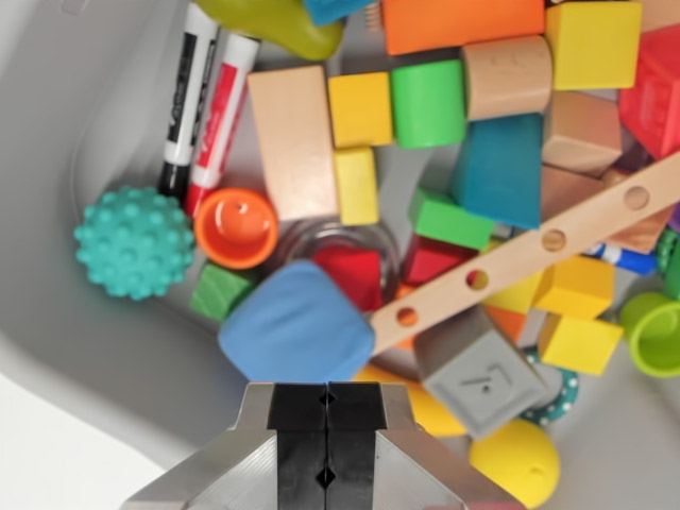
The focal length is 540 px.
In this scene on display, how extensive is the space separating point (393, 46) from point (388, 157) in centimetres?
7.0

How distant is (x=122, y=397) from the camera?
0.293m

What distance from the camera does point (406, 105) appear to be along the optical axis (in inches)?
12.34

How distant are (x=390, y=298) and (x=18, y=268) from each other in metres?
0.226

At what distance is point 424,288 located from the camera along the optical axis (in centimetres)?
33.9

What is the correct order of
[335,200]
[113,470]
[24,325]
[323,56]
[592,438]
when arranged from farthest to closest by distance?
[113,470] > [592,438] > [335,200] > [323,56] > [24,325]

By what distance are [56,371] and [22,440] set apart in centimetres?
19.6

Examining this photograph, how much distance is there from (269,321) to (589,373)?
0.760 feet

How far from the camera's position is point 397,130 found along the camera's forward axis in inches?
12.83

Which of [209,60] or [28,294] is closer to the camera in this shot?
[28,294]

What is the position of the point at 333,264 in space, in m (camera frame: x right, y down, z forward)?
(-0.009, 0.004, 0.337)

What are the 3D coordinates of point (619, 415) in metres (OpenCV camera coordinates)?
(0.195, 0.114, 0.387)

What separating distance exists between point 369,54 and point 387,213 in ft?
0.334

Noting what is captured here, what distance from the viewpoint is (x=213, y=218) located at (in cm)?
35.1

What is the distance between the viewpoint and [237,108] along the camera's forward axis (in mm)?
332

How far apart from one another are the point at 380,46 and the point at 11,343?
0.266 meters

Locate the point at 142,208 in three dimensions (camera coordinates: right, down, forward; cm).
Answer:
(-11.9, -2.8, 31.4)

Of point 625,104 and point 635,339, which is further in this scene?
point 635,339

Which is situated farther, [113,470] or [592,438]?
[113,470]

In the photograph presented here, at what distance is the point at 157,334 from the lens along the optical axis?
1.122 ft

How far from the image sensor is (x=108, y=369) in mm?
301

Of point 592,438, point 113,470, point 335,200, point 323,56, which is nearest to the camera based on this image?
point 323,56

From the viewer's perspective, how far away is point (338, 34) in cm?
30.8
